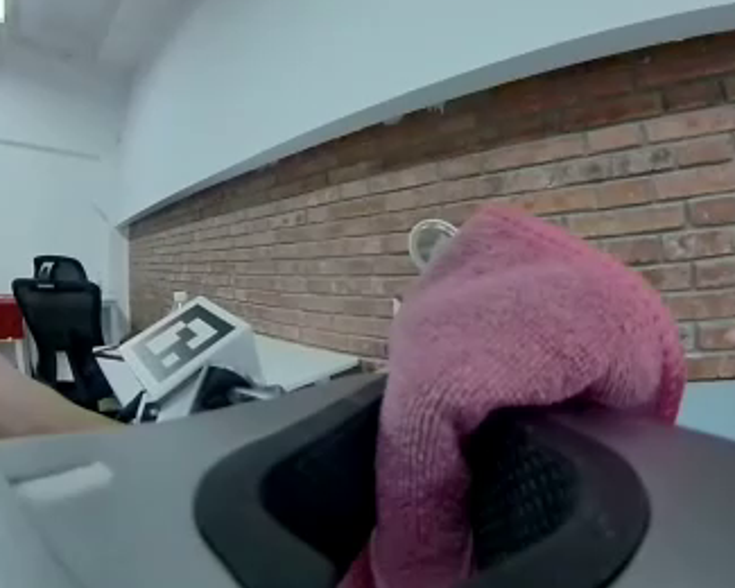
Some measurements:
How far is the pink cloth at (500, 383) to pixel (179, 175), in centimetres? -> 200.8
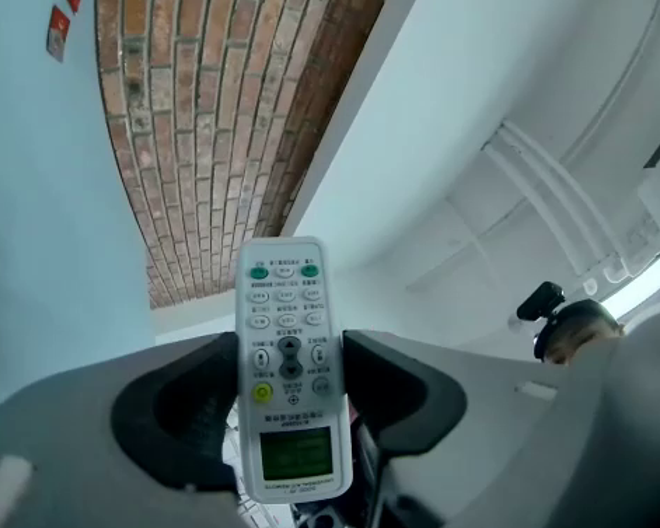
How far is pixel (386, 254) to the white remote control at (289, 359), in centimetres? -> 271.6
